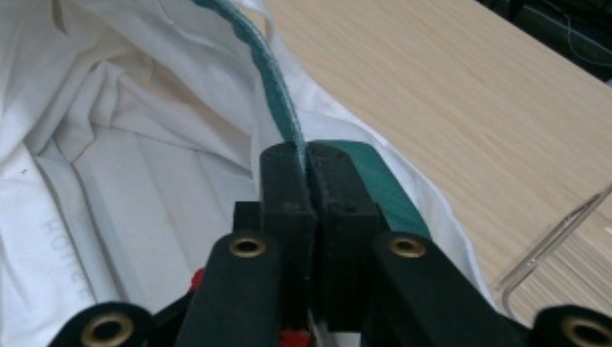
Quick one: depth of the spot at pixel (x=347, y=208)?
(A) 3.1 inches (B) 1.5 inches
A
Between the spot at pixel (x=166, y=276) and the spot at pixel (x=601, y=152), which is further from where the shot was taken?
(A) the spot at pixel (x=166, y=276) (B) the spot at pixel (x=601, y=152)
B
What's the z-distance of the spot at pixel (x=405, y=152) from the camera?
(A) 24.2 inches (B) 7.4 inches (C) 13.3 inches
C
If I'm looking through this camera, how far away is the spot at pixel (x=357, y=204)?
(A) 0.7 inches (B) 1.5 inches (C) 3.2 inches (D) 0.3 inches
C
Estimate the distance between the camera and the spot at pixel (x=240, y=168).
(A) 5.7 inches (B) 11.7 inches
B
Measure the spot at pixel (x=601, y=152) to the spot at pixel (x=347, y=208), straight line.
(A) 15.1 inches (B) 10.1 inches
A
